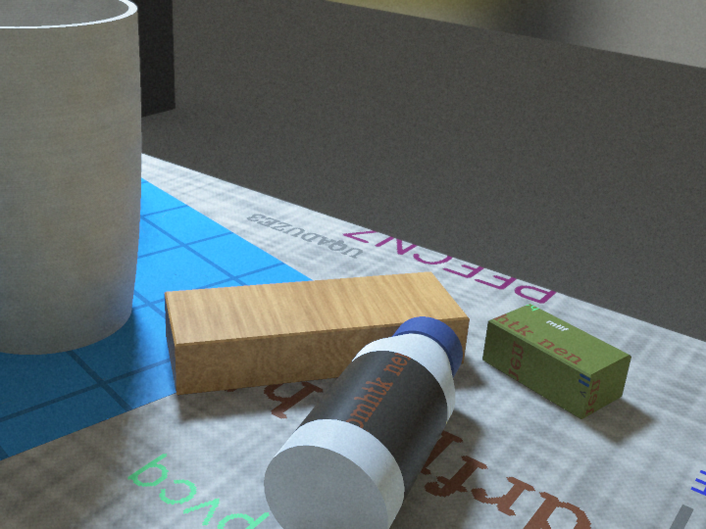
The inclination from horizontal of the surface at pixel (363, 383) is 10°.
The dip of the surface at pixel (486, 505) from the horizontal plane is 0°.
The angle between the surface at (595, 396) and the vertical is 0°.
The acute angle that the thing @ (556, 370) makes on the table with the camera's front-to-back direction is 42°.
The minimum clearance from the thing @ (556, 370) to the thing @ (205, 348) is 10 mm.
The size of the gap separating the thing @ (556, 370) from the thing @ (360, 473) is 33 mm.
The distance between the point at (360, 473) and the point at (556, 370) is 131 mm.
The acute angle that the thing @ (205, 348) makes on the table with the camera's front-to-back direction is 72°.
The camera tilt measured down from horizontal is 26°.
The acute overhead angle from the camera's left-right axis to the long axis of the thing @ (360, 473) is 67°.
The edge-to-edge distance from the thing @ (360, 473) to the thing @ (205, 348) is 7 mm.
